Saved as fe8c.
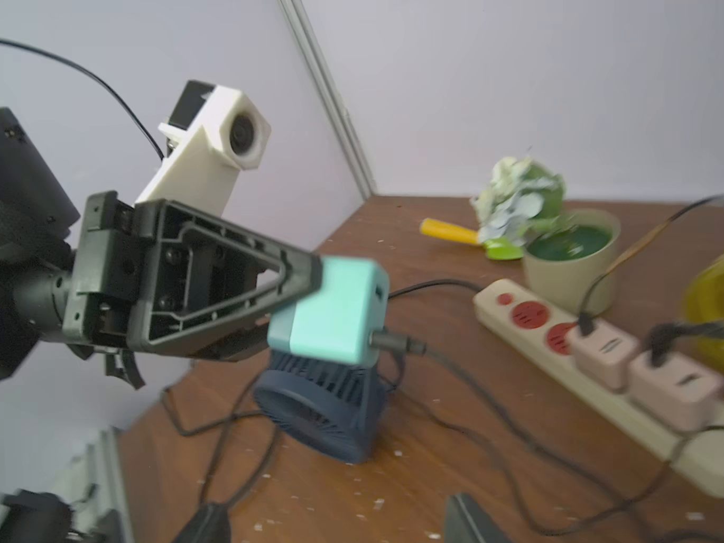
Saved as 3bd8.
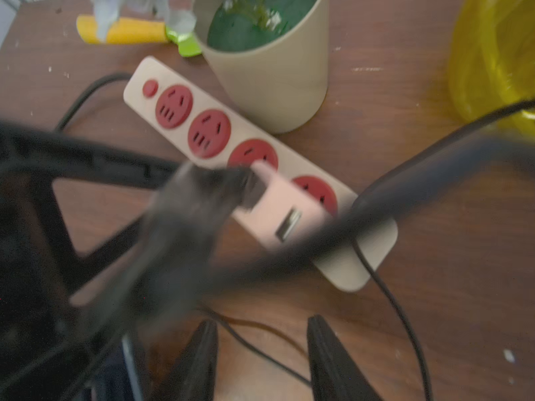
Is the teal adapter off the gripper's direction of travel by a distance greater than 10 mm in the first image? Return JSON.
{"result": true}
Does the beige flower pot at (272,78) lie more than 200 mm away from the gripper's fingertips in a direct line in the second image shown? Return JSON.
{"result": false}
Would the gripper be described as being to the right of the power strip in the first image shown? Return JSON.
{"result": false}
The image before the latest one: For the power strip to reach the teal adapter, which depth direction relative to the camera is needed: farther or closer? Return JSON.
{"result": "closer"}
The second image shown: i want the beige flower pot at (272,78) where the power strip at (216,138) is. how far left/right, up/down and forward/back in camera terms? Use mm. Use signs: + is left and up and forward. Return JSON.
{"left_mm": 39, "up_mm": -29, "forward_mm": 24}
